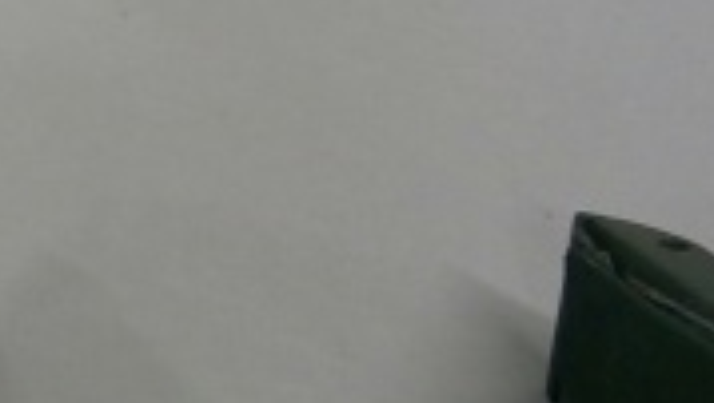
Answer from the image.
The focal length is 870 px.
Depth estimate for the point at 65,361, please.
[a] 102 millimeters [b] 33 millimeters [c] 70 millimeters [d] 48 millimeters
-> a
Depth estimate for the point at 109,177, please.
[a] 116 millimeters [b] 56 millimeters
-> a
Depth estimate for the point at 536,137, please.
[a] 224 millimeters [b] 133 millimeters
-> b
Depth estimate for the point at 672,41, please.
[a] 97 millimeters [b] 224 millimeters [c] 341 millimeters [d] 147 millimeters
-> d
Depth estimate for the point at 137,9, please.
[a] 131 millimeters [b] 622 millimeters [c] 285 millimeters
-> a
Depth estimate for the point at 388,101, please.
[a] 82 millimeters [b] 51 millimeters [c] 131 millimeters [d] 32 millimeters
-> c
